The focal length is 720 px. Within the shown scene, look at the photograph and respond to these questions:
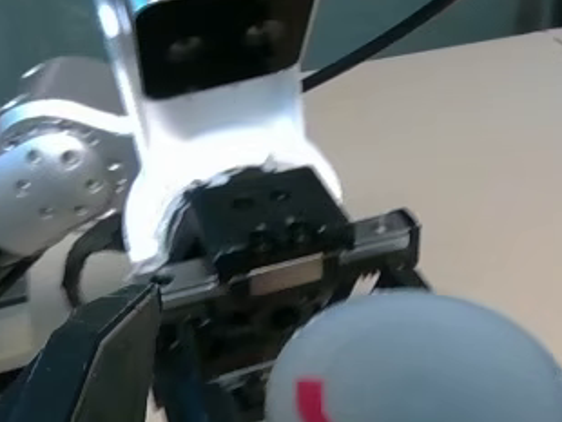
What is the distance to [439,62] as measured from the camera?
0.843 m

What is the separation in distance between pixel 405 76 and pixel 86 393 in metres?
0.762

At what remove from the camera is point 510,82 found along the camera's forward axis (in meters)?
0.780

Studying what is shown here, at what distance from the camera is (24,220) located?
312 millimetres

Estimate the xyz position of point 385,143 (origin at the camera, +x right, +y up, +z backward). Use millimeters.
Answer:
(99, 62, -676)

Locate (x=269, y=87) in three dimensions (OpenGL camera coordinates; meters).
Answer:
(-0.003, 0.036, -0.216)

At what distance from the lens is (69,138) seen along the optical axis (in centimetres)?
29.6

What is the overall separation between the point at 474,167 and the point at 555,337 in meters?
0.226

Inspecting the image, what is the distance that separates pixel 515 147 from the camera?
0.649m

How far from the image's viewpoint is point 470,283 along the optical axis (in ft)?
1.585

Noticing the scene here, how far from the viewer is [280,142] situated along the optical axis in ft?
0.748

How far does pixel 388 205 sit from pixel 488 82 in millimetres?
283

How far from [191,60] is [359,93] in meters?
0.612

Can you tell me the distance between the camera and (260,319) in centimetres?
19.9

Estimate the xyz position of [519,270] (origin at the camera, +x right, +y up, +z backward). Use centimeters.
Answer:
(16.7, -4.2, -49.1)

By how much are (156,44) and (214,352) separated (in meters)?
0.080

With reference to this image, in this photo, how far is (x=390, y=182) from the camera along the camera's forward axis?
2.010 feet
